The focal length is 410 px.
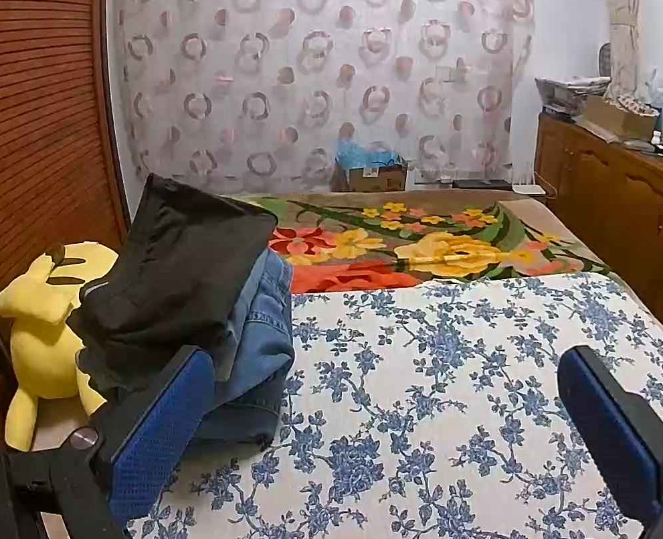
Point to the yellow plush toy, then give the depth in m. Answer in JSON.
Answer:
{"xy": [47, 329], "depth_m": 0.554}

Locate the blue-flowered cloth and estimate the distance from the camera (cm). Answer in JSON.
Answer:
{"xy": [427, 456], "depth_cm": 30.9}

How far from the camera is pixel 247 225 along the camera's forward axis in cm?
38.4

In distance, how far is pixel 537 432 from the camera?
0.314 meters

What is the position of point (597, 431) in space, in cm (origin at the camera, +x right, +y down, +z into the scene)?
(6.1, 4.0, 7.8)

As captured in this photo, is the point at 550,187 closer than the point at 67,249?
No

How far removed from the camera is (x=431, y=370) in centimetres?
39.6

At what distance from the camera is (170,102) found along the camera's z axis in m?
1.952

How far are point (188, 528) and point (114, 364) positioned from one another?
0.134 meters

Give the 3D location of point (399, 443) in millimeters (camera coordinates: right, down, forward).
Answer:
(53, 146, 323)

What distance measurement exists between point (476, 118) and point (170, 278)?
2.108 m

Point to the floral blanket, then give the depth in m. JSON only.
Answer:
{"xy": [427, 242], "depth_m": 1.220}

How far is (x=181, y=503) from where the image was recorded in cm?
27.4

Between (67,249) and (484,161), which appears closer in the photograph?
(67,249)

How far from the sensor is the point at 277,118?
203.2cm

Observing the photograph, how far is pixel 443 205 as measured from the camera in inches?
58.10

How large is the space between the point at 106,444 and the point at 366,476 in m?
0.270

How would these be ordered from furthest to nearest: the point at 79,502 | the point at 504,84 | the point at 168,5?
the point at 504,84 → the point at 168,5 → the point at 79,502

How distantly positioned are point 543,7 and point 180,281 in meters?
2.379

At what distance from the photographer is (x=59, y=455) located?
0.064 metres
